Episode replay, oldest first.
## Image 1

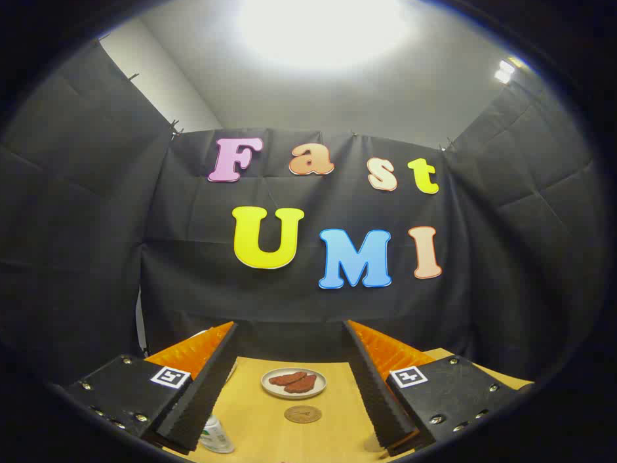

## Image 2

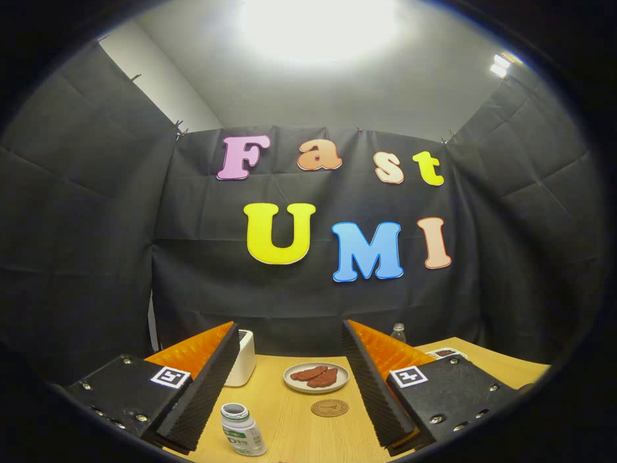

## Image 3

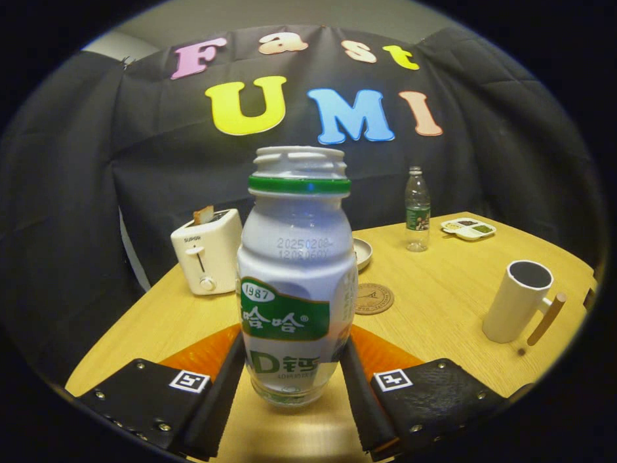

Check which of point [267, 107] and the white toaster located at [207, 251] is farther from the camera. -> point [267, 107]
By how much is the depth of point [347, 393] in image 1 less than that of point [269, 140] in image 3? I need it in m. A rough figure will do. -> 0.27
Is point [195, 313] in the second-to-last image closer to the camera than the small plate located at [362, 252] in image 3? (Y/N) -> N
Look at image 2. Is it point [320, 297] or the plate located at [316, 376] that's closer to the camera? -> plate located at [316, 376]
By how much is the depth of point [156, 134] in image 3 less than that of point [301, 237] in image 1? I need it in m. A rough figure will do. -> 0.36
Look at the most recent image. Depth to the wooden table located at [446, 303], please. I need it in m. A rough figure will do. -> 0.28
